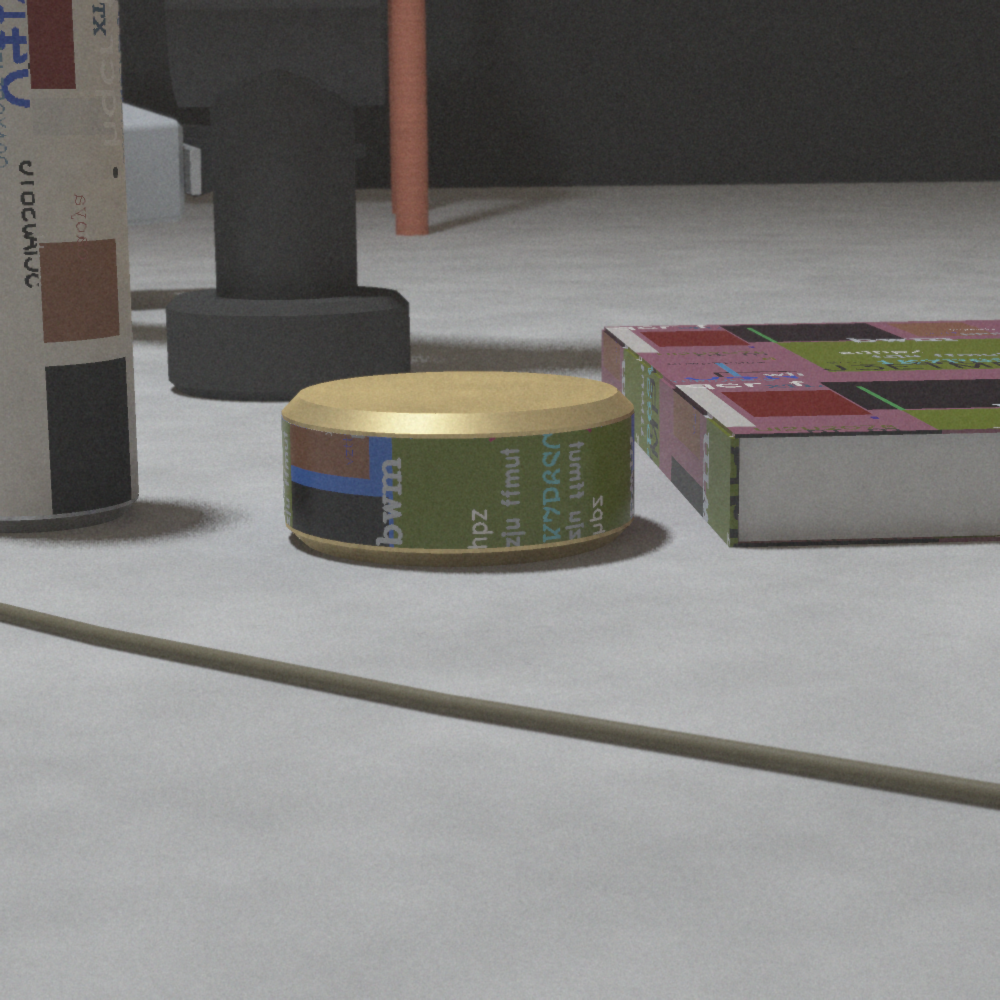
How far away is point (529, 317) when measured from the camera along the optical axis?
1.04 meters

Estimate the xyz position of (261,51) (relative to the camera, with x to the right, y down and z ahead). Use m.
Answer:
(-0.084, -0.158, 0.730)

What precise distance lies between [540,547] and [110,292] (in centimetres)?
13.0

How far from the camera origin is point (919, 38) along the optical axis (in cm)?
284.5

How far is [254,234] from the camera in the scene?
2.454ft

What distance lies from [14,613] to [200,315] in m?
0.34

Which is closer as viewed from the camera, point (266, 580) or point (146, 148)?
point (266, 580)

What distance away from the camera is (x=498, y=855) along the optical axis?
0.29 m

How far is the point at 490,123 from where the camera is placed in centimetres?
283.1

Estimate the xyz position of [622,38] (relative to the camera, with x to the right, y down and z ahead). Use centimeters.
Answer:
(16.7, -62.9, 282.1)

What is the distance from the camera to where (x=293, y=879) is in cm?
27.8

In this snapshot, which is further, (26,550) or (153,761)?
(26,550)

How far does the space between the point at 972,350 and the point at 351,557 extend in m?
0.25

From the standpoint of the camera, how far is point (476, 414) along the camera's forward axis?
0.46 meters

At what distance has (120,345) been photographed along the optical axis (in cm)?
51.7

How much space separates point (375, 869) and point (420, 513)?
187mm

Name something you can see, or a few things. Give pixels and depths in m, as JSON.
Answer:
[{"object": "can", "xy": [458, 467], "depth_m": 0.460}]

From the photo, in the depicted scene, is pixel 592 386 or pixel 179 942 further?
pixel 592 386
